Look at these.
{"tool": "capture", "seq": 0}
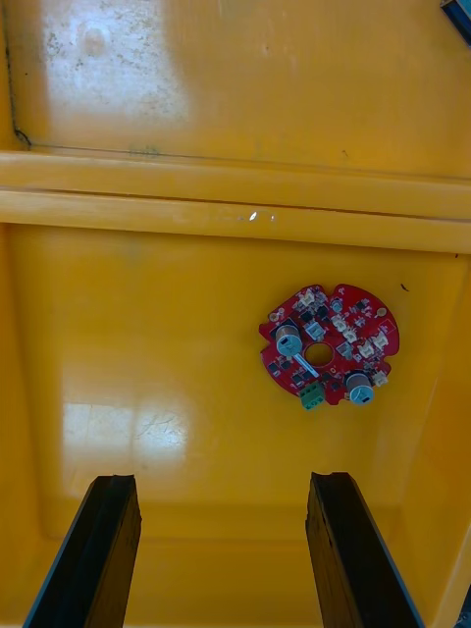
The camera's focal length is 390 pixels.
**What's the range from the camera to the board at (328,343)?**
About 260 mm

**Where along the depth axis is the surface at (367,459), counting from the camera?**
About 309 mm

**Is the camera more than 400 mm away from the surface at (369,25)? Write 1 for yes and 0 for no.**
0

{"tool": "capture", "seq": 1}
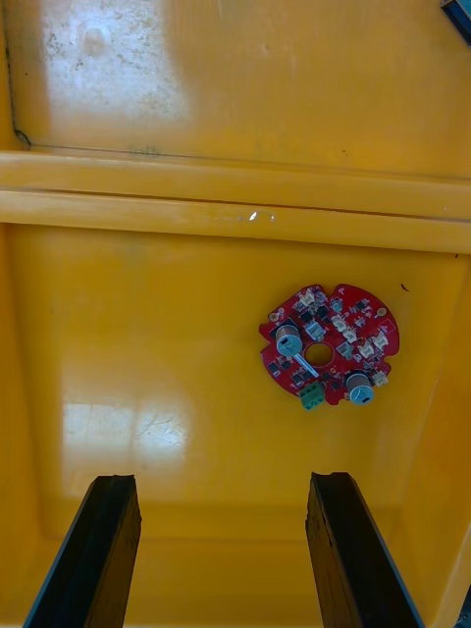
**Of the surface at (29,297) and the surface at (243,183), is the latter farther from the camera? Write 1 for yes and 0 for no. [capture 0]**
0

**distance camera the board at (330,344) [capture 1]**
About 261 mm

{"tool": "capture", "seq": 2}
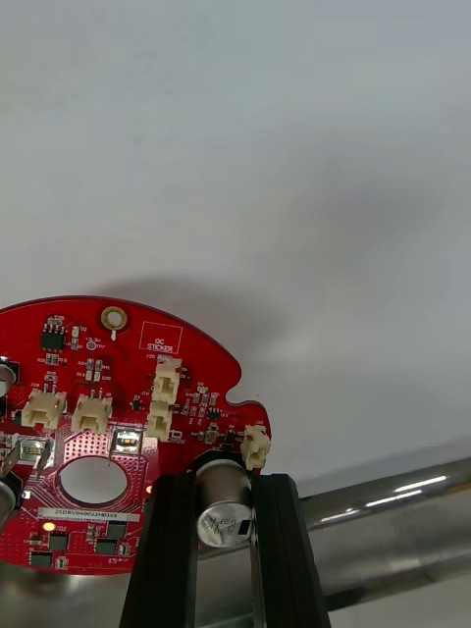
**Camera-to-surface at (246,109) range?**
About 112 mm

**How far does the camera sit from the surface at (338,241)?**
About 129 mm

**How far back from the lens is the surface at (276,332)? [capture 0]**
About 258 mm

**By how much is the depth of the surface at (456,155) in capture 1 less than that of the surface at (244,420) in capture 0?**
59 mm

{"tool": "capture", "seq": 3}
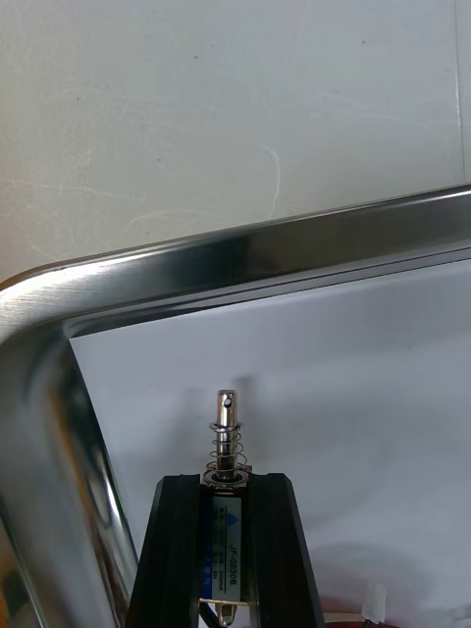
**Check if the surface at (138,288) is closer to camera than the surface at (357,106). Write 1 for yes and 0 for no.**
1

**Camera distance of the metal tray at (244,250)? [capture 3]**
About 84 mm

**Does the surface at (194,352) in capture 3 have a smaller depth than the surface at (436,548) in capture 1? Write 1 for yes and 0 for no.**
1

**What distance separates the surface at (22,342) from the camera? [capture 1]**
About 264 mm

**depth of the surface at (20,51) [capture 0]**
About 209 mm

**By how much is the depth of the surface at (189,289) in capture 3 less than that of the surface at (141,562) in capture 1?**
230 mm

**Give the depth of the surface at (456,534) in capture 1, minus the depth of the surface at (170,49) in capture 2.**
155 mm

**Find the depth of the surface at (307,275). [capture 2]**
About 131 mm

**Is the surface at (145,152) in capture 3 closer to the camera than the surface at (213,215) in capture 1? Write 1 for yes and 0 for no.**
1

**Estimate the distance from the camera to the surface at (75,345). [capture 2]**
About 99 mm

